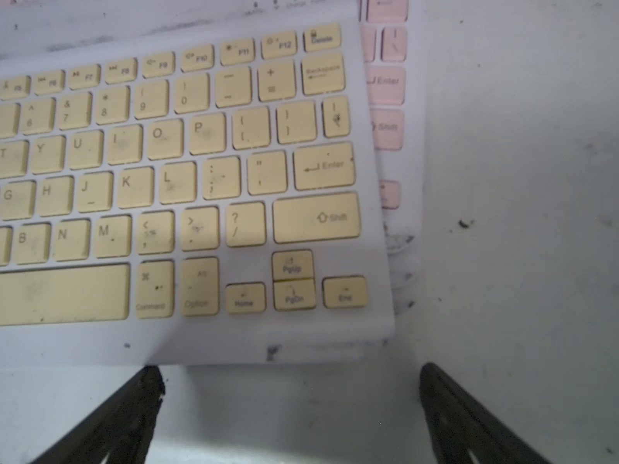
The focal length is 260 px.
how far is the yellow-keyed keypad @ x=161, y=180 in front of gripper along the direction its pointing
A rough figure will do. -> The yellow-keyed keypad @ x=161, y=180 is 0.04 m ahead.
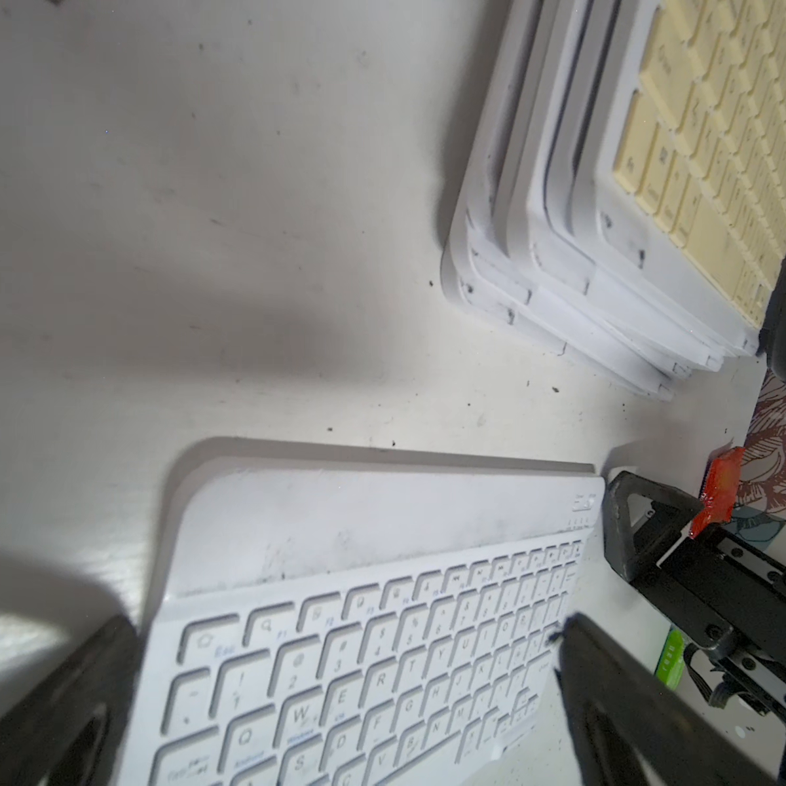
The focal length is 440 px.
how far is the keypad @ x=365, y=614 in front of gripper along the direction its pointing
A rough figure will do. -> The keypad @ x=365, y=614 is 0.03 m ahead.
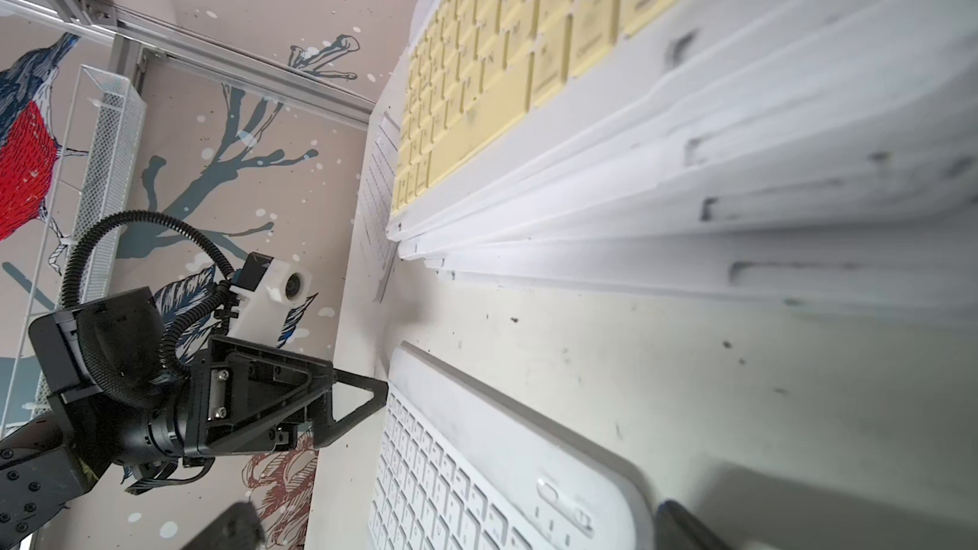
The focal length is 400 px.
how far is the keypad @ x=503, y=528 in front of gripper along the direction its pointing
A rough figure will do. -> The keypad @ x=503, y=528 is 0.04 m ahead.
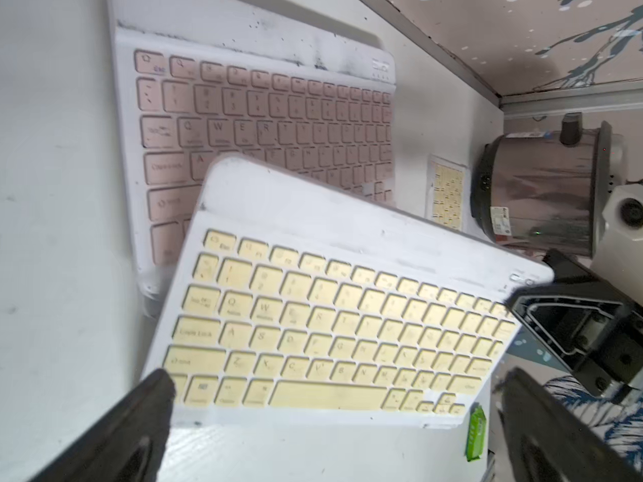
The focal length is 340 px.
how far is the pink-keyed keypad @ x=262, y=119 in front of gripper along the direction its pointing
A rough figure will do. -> The pink-keyed keypad @ x=262, y=119 is 0.15 m ahead.
